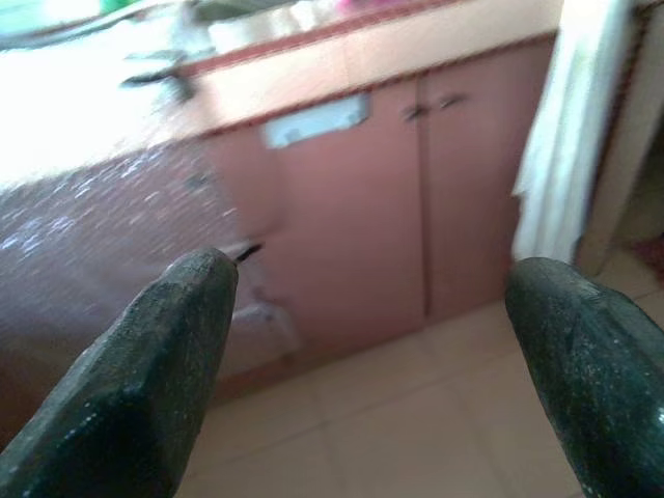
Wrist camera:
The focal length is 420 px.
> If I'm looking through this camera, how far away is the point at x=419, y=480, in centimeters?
about 80.7 cm
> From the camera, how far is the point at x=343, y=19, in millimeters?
about 491 mm
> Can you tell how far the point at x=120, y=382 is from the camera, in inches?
about 2.3 in
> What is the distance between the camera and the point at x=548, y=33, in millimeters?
about 618 mm
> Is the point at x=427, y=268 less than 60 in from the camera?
yep
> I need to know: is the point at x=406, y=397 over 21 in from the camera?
yep
